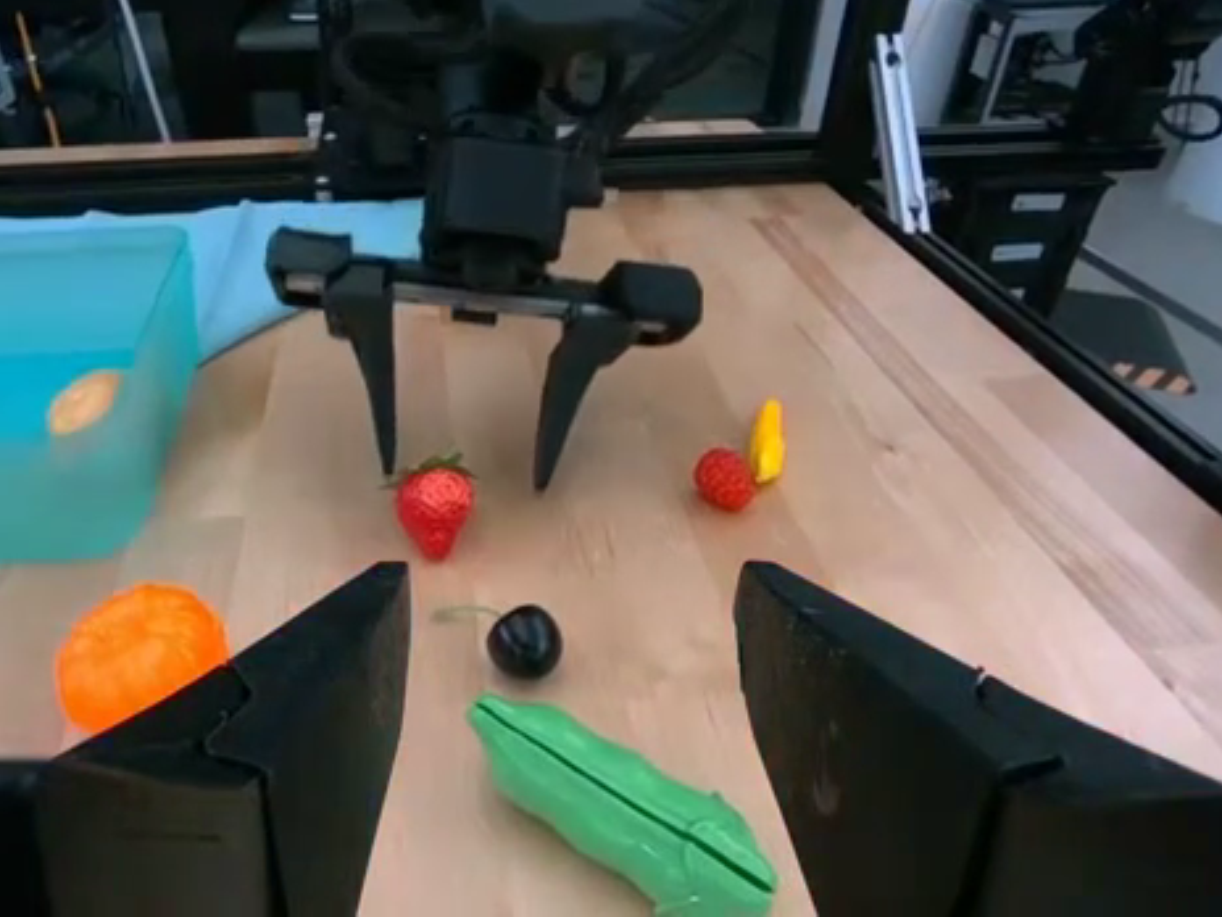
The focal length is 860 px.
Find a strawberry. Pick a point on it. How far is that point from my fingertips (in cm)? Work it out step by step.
Where the fingertips would meet: at (579, 600), depth ≈ 11.0 cm
Strawberry: at (433, 507), depth ≈ 33.2 cm
Forward = object depth - fingertip depth = 33.2 - 11.0 = 22.2 cm
Right of the fingertips ≈ -3.6 cm
Down from the fingertips ≈ 0.3 cm
Distance = √(forward² + right² + down²) = √(22.2² + (-3.6)² + 0.3²) = 22.5 cm
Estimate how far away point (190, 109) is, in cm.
91.7
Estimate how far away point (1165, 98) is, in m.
0.678
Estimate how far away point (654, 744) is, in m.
0.272
